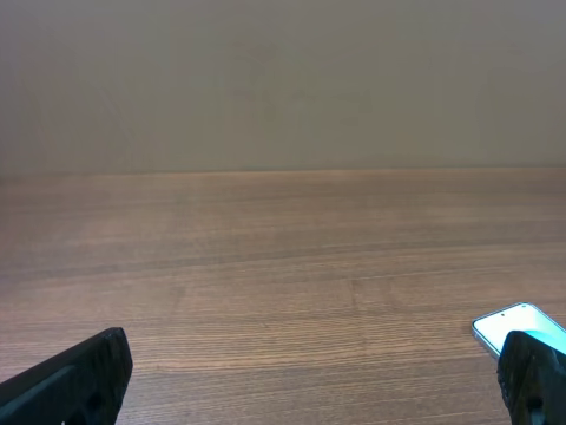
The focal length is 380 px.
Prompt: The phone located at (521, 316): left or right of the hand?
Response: right

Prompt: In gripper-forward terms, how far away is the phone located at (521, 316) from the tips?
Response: about 18.8 centimetres

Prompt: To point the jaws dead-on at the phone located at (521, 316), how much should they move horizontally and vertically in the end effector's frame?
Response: right: 17.6 centimetres and down: 15.5 centimetres

